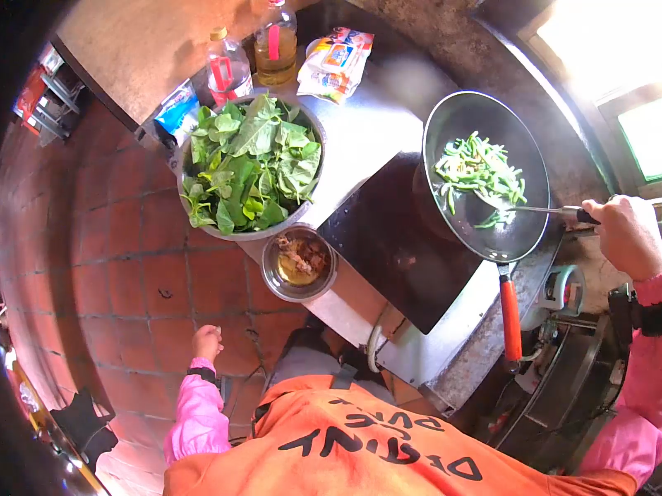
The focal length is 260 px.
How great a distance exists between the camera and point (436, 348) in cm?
62.8

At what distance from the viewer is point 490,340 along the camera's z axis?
1.790 feet

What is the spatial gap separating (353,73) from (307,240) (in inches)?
15.79

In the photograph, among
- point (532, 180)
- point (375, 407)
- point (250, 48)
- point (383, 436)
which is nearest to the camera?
point (383, 436)

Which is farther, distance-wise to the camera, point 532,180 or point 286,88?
point 286,88

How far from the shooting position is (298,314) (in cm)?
125.9

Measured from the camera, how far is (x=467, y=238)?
443 millimetres

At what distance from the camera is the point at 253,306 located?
1.268 m

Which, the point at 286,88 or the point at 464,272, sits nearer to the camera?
the point at 464,272

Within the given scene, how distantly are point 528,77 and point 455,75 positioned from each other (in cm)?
20.7

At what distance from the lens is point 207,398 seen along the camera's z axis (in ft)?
1.182

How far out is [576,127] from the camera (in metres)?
0.340

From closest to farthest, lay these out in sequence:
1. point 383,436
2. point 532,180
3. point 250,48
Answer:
point 383,436 < point 532,180 < point 250,48

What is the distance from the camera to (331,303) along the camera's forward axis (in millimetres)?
594

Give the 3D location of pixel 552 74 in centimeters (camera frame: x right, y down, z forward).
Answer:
(49.5, -42.7, 31.5)

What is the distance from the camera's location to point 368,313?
1.962 feet

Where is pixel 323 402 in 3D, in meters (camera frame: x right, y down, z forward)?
(-0.017, 0.191, 0.274)

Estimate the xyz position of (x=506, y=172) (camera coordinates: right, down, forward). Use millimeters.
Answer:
(385, -175, 452)

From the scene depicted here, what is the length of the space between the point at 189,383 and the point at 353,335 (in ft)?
1.322

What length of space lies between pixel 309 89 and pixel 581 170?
2.388 feet

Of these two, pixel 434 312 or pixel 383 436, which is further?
pixel 434 312

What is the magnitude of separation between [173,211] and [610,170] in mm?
1825

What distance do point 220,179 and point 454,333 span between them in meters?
0.706
